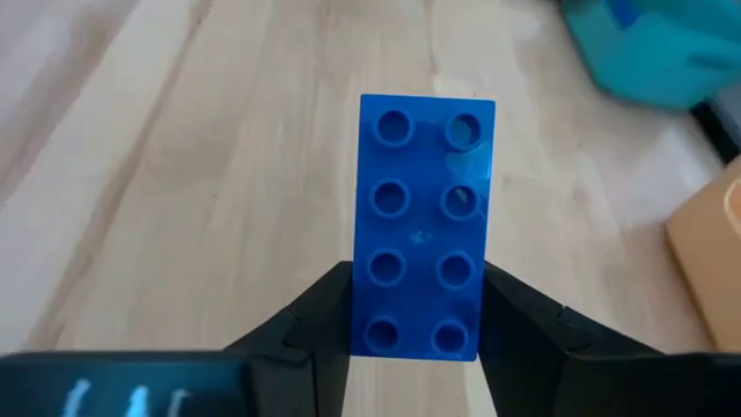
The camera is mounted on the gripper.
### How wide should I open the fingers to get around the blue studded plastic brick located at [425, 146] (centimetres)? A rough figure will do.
From the image, the width of the blue studded plastic brick located at [425, 146] is estimated at 3cm.

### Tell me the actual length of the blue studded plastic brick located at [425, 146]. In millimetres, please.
The span of the blue studded plastic brick located at [425, 146] along its longest direction is 64mm.

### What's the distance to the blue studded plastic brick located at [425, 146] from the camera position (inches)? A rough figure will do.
From the lens, the blue studded plastic brick located at [425, 146] is about 4in away.

